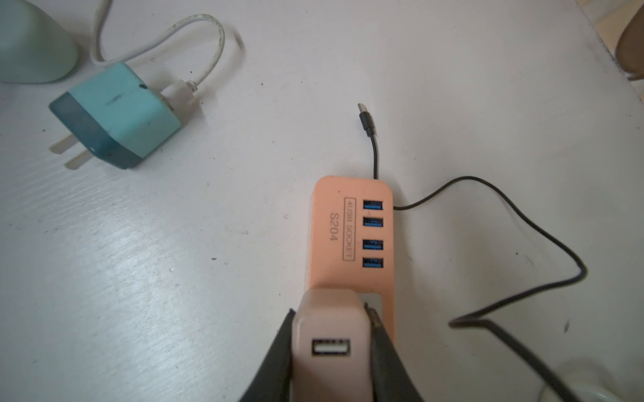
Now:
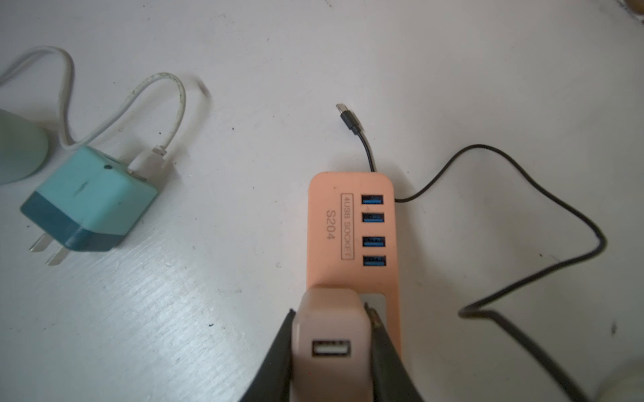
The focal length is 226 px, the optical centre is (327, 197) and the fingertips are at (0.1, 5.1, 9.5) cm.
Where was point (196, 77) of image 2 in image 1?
[234, 29]
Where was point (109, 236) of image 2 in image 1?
[130, 154]
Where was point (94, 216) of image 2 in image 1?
[123, 128]
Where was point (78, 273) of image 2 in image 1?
[89, 185]
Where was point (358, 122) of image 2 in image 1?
[373, 126]
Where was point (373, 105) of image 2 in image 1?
[386, 116]
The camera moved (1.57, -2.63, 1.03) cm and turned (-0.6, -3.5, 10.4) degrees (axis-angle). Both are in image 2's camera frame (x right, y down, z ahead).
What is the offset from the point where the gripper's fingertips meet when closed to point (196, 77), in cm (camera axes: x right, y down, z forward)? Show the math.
Match in image 1: (234, 29)
Lens distortion: small, but non-square pixels can throw off triangulation
Depth ≈ 16.9 cm
Right of the camera ≈ -9.8 cm
Down from the camera ≈ -8.4 cm
From the fingertips = (right, down, depth) − fingertips = (-9.8, -8.4, 16.9) − (0.1, 5.1, 9.5) = (-9.9, -13.5, 7.4) cm
Would closing now pinch that exact spot? no
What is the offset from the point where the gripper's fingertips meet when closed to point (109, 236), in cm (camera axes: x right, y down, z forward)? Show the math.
Match in image 1: (130, 154)
Lens distortion: small, but non-square pixels can throw off triangulation
Depth ≈ 13.3 cm
Right of the camera = (x − centre x) × depth / focal length = (109 − 327) × 13.3 / 226 = -12.8 cm
Down from the camera = (y − centre y) × depth / focal length = (236 − 197) × 13.3 / 226 = 2.3 cm
From the fingertips = (right, down, depth) − fingertips = (-12.8, 2.3, 13.3) − (0.1, 5.1, 9.5) = (-12.9, -2.8, 3.8) cm
Would closing now pinch that exact spot? no
